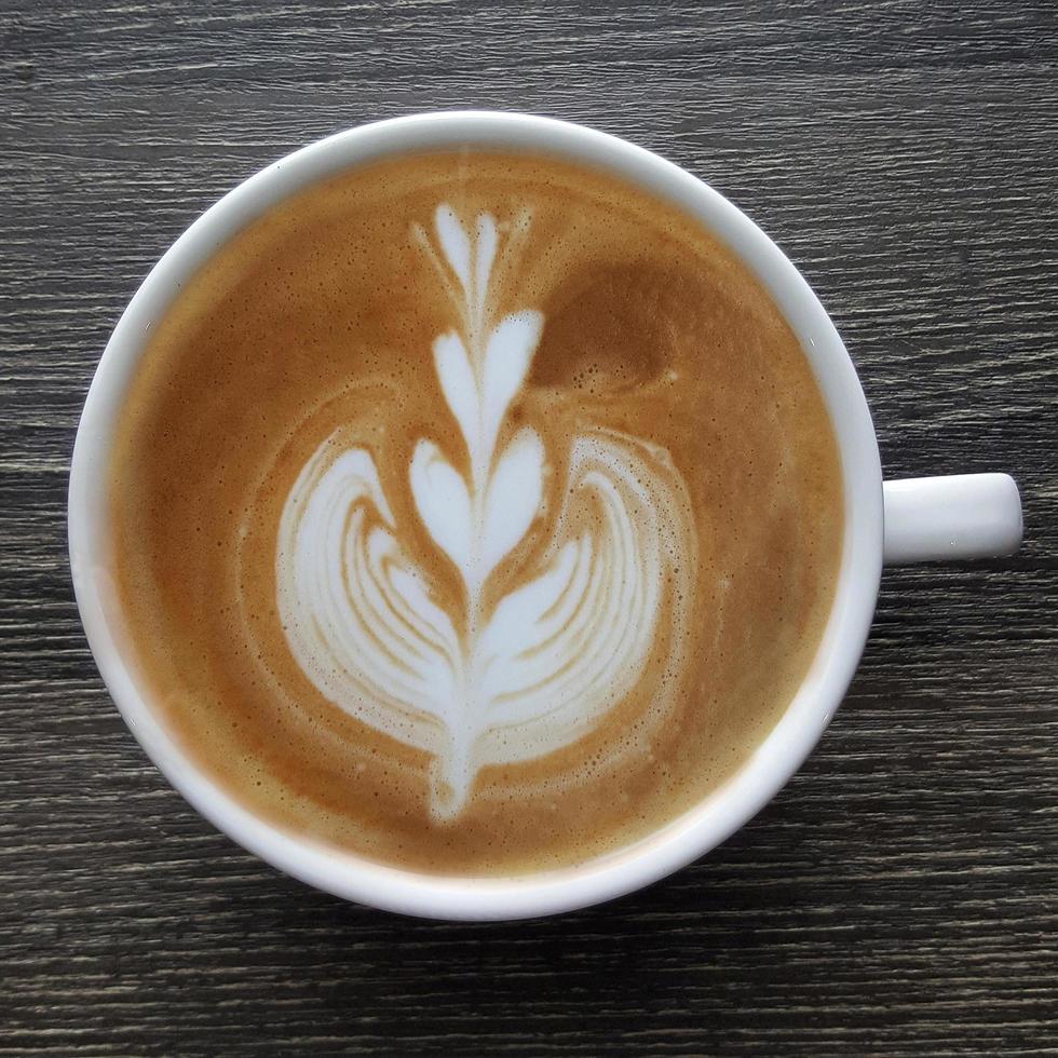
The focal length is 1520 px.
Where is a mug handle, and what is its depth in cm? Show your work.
Pixel: (951, 517)
Edges: (885, 524), (1020, 511)
Span in pixels = √((1020 - 885)² + (524 - 511)²) = 136 px
True span ≈ 1.8 cm
Depth = focal length × true span / span in pixels = 1520 × 1.8 / 136 = 20.1 cm
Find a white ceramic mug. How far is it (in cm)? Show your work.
Pixel: (840, 643)
Edges: (76, 482), (1008, 553)
Span in pixels = √((1008 - 76)² + (553 - 482)²) = 935 px
True span ≈ 12.3 cm
Depth = focal length × true span / span in pixels = 1520 × 12.3 / 935 = 20.0 cm
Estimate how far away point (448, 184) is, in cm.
20.1
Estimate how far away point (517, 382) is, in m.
0.20
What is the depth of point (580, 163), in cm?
20.0
